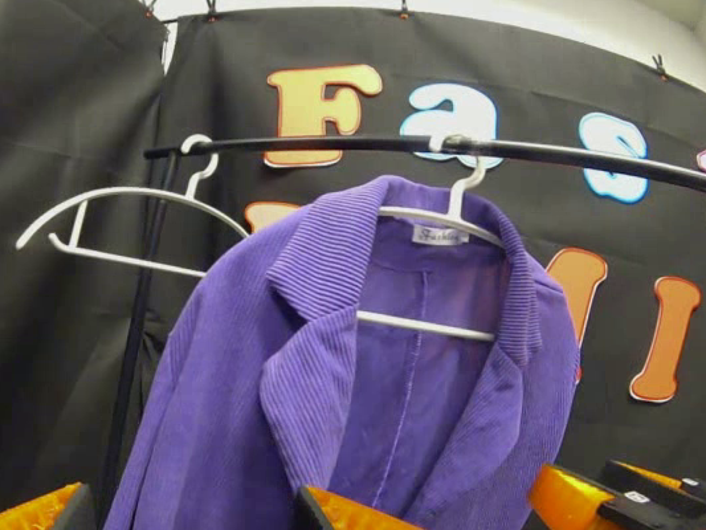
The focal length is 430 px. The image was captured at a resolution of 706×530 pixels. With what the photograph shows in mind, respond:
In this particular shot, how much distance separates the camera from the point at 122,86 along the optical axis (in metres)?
0.861

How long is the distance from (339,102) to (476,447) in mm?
860

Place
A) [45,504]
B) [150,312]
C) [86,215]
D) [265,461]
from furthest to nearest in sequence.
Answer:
[150,312] → [86,215] → [265,461] → [45,504]

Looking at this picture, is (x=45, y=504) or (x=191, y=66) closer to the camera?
(x=45, y=504)

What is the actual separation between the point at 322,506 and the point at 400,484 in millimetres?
279

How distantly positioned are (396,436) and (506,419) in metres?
0.105

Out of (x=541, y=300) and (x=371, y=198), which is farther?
(x=541, y=300)

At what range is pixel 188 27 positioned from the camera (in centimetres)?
106.4

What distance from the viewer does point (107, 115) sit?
80.7 centimetres

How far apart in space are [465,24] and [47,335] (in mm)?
1288

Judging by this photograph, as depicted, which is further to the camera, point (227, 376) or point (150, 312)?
point (150, 312)

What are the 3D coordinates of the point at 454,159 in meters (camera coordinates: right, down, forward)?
(0.228, -0.246, 0.860)

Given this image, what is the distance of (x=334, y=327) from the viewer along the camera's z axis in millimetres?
273

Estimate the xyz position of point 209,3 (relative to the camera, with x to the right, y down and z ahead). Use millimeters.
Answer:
(-354, -961, 1061)

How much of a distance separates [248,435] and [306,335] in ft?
0.305

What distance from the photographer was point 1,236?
0.536 m

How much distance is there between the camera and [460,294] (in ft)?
1.232

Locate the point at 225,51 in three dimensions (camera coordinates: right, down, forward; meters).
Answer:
(-0.302, -0.702, 1.034)

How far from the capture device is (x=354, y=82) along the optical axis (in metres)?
0.941

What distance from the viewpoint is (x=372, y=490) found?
357 mm

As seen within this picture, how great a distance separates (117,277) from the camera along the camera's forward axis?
2.878 ft

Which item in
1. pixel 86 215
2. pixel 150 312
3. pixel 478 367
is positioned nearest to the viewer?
pixel 478 367

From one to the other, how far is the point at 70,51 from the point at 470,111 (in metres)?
0.887
